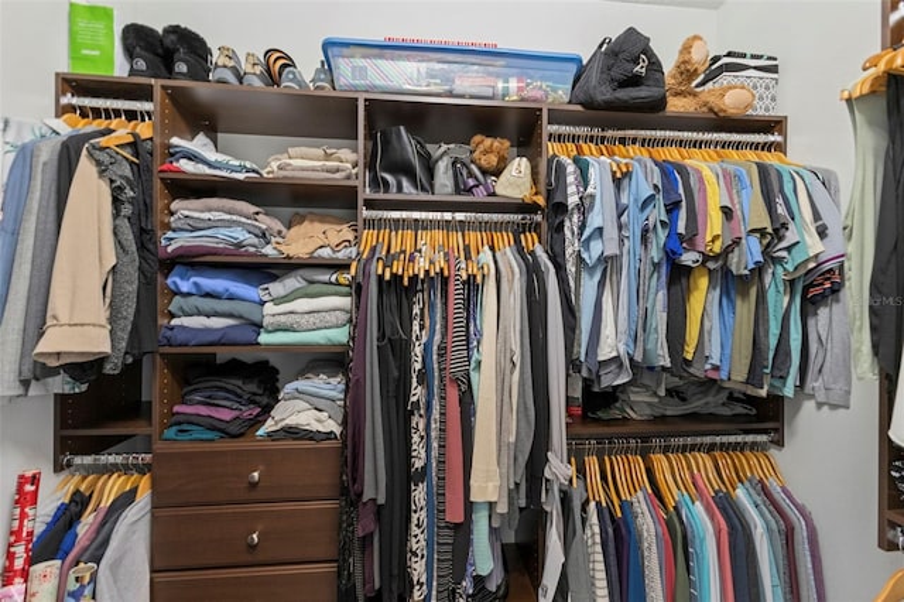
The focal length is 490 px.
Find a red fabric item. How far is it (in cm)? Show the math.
Pixel: (454, 417)
Edge pixels: (451, 250), (456, 522)
Size in the image = √((456 - 451)² + (522 - 250)²) = 272 px
Actual size ≈ 74.8 cm
Depth = focal length · actual size / size in the image = 490 · 74.8 / 272 = 134.8 cm
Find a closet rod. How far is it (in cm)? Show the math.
Pixel: (668, 136)
Edge pixels: (547, 130), (781, 139)
Size in the image = √((781 - 547)² + (139 - 130)²) = 234 px
Actual size ≈ 77.5 cm
Depth = focal length · actual size / size in the image = 490 · 77.5 / 234 = 162.3 cm
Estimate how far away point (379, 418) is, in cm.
135.1
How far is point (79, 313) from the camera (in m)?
1.181
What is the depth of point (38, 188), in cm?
120.4
